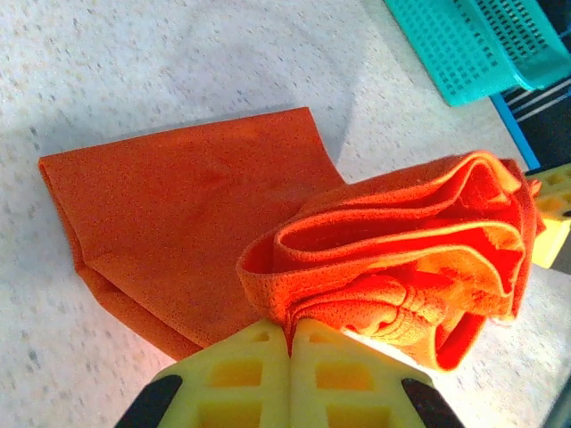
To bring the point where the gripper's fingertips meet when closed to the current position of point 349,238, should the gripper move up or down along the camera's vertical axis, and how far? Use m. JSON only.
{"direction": "up", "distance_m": 0.027}

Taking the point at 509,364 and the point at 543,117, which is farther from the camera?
the point at 543,117

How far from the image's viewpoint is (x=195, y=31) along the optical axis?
1.069 ft

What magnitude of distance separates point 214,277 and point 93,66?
187 millimetres

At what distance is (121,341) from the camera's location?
213mm

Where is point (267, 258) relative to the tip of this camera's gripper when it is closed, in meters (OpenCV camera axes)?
(-0.007, -0.021, 0.007)

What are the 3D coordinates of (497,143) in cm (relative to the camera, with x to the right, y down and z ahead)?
(34.8, -11.6, 56.5)

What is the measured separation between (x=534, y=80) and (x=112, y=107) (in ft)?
1.61

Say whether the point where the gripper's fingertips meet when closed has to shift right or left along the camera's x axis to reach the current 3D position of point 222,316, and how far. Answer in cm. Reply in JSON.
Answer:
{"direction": "left", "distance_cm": 4.1}

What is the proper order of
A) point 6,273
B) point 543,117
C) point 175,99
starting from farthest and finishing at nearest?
point 543,117
point 175,99
point 6,273

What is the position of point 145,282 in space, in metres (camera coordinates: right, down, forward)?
(-0.087, 0.043, 0.217)

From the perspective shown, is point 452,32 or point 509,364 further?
point 452,32

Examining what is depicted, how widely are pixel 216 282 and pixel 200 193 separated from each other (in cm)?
7.3

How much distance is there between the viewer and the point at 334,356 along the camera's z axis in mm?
70

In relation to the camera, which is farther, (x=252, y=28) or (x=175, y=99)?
(x=252, y=28)

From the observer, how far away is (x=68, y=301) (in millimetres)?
207

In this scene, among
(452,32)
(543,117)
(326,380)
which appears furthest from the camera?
(543,117)

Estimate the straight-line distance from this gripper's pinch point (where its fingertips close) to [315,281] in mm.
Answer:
17

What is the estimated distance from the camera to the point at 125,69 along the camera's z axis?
27.6cm

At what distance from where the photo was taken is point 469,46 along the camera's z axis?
1.472ft

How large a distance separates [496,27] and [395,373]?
73.4 centimetres

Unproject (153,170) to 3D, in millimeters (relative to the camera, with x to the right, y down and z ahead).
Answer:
(-97, -31, 254)

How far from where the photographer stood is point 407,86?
18.97 inches

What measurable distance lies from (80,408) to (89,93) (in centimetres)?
21.1

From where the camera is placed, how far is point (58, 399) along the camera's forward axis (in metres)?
0.19

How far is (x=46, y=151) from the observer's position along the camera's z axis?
228mm

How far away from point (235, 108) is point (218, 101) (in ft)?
0.05
